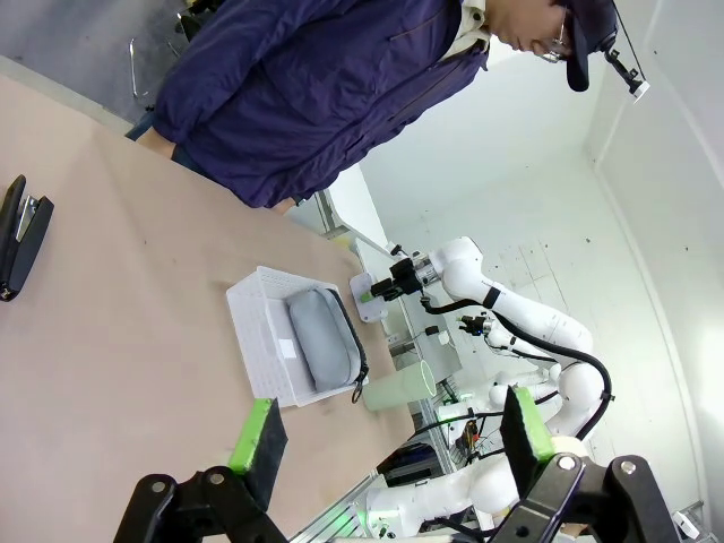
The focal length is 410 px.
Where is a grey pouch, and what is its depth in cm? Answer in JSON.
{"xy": [330, 344], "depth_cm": 69.7}
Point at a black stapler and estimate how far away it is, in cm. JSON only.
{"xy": [24, 221], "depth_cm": 29.4}
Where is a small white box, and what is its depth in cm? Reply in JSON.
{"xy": [275, 362], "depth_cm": 55.5}
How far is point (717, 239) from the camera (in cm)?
162.6
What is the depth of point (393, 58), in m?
0.585
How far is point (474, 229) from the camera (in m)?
3.497
